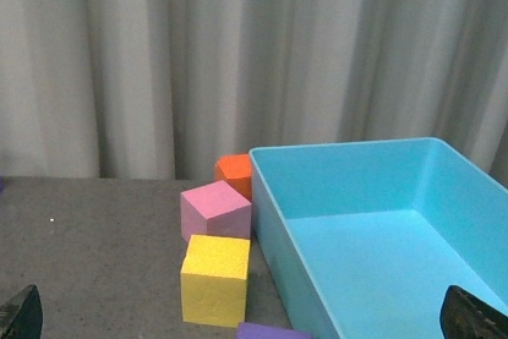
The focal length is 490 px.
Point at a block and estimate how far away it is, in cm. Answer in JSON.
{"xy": [213, 274], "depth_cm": 42.8}
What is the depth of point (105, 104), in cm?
70.5
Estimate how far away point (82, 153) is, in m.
0.712
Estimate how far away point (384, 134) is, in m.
0.725
